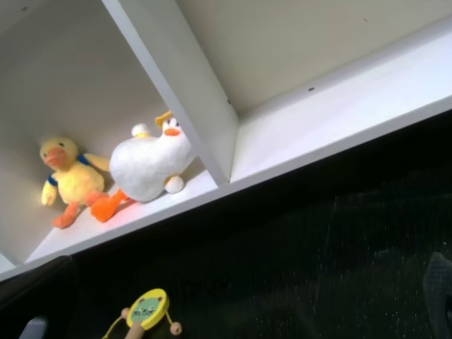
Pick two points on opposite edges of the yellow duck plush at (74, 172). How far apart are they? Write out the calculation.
Physical span ≈ 11.5 cm
Edges: (73, 141), (76, 216)
Apparent span = √((76 − 73)² + (216 − 141)²) = 75 px
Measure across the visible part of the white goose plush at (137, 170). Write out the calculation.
Physical span ≈ 7.5 cm
Edges: (125, 141), (150, 200)
Apparent span = √((150 − 125)² + (200 − 141)²) = 64 px
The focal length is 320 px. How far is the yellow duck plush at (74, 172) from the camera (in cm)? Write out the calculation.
Distance from the camera = focal length × physical span ÷ apparent span = 320 × 11.5 ÷ 75 = 49.1 cm
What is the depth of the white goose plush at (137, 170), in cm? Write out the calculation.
Distance from the camera = focal length × physical span ÷ apparent span = 320 × 7.5 ÷ 64 = 37.5 cm
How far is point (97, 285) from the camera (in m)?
0.461
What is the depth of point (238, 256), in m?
0.365
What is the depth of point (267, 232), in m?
0.375
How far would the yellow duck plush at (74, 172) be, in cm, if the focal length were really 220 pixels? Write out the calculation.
Distance from the camera = focal length × physical span ÷ apparent span = 220 × 11.5 ÷ 75 = 33.7 cm
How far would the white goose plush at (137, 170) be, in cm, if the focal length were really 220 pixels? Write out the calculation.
Distance from the camera = focal length × physical span ÷ apparent span = 220 × 7.5 ÷ 64 = 25.8 cm
